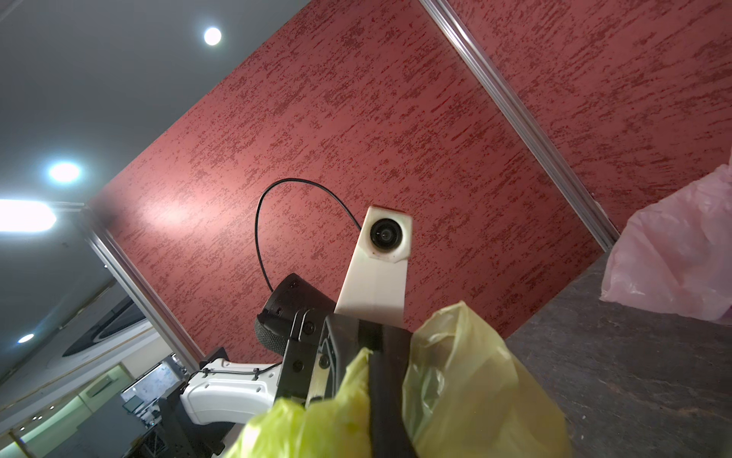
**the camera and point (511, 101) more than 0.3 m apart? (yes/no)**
yes

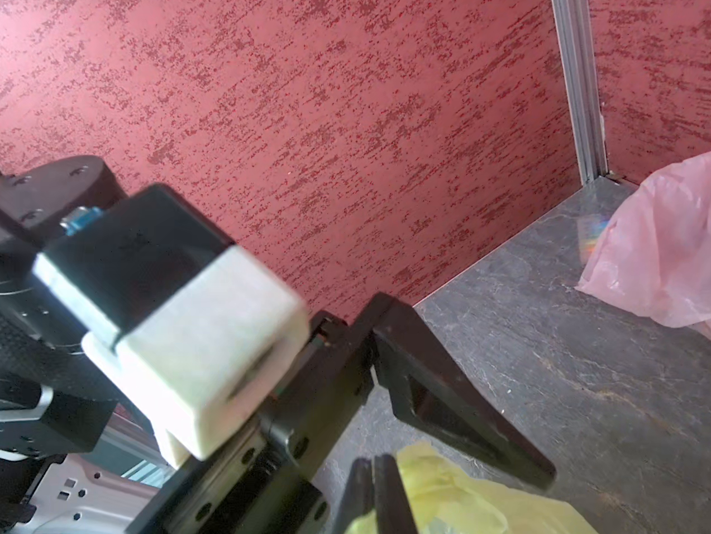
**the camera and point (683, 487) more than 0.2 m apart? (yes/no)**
yes

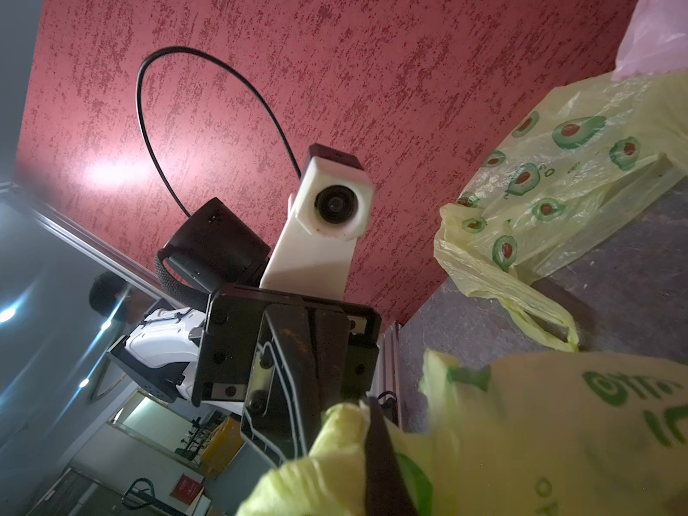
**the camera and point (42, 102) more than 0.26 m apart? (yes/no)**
yes

